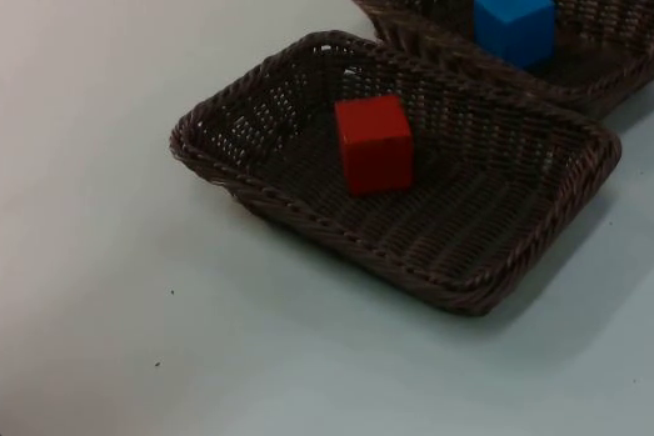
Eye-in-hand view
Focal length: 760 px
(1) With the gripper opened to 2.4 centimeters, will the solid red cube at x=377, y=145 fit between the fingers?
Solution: No.
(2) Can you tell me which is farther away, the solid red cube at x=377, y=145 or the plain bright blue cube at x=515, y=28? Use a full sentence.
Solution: Comparing how far the solid red cube at x=377, y=145 and the plain bright blue cube at x=515, y=28 are from the camera, the farther is the plain bright blue cube.
